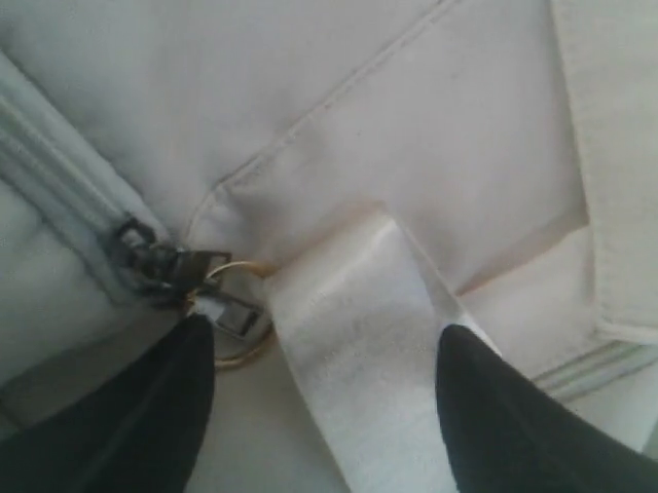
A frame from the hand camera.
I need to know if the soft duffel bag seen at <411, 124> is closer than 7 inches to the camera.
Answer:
yes
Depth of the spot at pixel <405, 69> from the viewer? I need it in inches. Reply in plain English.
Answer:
That's 5.3 inches.
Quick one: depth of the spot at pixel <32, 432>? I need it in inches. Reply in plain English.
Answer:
Around 2.7 inches.
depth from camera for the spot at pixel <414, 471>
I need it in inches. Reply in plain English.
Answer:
The spot at pixel <414, 471> sits about 5.2 inches away.
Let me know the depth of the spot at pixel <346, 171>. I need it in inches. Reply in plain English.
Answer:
5.2 inches, roughly.
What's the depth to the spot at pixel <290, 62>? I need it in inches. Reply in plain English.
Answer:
Around 5.0 inches.
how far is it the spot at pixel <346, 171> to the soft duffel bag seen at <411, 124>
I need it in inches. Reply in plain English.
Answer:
About 0.9 inches, straight-line.
